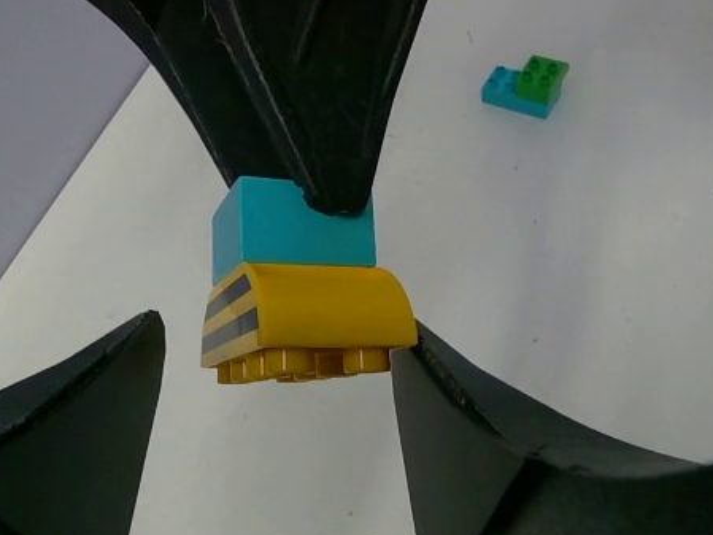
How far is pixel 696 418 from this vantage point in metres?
0.433

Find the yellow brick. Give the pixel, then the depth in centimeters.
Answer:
[312, 315], 11.8 centimeters

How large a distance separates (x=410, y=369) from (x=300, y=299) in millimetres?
30

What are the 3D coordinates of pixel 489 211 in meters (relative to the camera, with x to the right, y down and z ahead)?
(0.113, -0.047, 0.541)

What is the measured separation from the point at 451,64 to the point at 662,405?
375 millimetres

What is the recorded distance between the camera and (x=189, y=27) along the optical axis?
0.549 ft

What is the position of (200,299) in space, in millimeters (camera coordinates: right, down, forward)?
(-139, 28, 544)

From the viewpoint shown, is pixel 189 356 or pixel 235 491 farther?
pixel 189 356

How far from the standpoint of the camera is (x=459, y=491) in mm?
95

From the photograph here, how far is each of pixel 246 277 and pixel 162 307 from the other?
0.450 m

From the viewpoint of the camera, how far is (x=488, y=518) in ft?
0.264

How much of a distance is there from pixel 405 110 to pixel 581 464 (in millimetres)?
575

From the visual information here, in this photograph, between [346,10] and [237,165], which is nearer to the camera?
[346,10]

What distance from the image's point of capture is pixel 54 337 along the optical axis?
54.9 cm

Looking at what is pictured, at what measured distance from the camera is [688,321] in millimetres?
467

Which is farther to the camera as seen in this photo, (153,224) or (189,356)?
(153,224)

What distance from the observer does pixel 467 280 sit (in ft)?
1.679

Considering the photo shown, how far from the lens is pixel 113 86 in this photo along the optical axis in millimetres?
682
